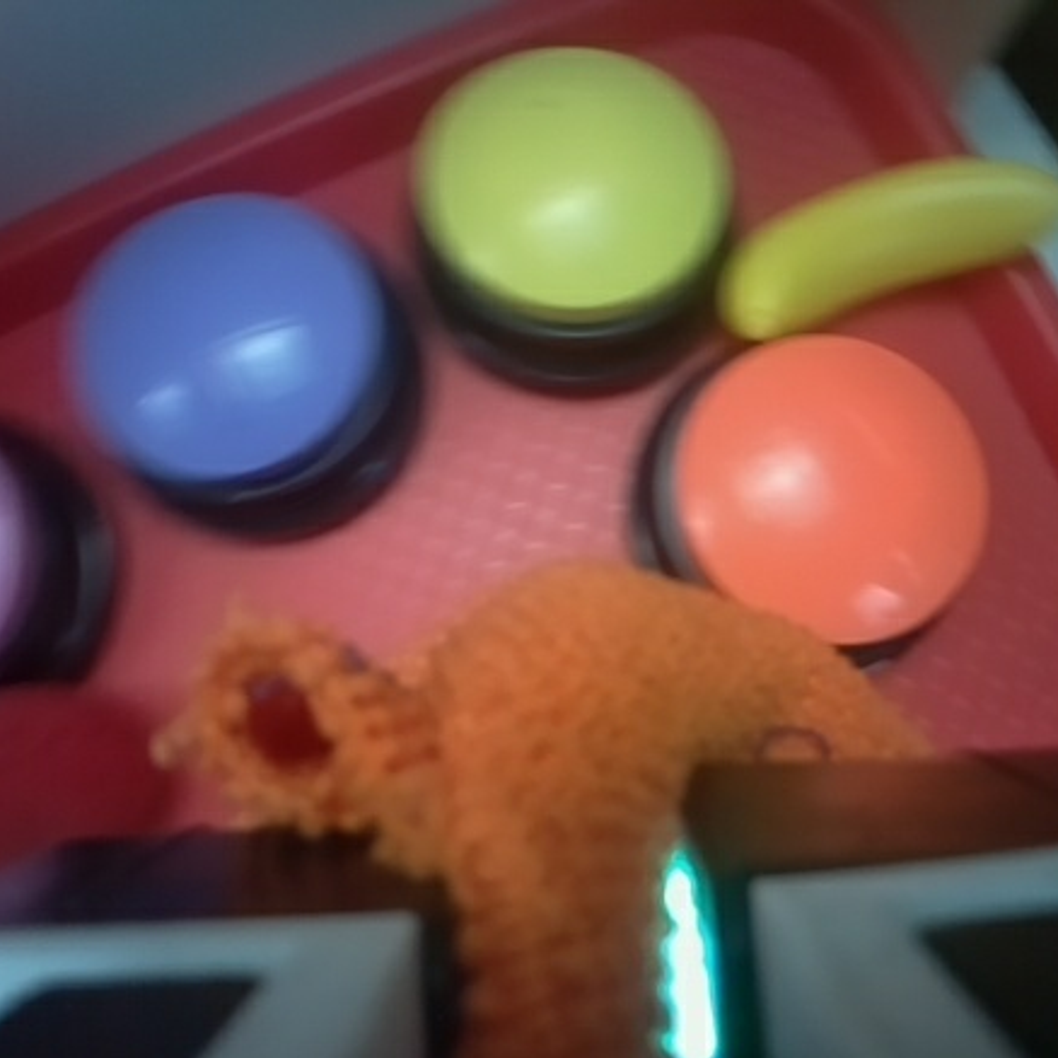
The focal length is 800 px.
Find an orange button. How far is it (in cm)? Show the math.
Pixel: (829, 464)
Edges: (686, 420), (979, 547)
Size in pixels = sqrt((979 - 686)^2 + (547 - 420)^2) = 319 px
Actual size ≈ 7.2 cm
Depth = focal length * actual size / size in pixels = 800 * 7.2 / 319 = 18.1 cm
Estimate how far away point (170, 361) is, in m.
0.17
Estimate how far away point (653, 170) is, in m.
0.18
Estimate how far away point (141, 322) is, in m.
0.18
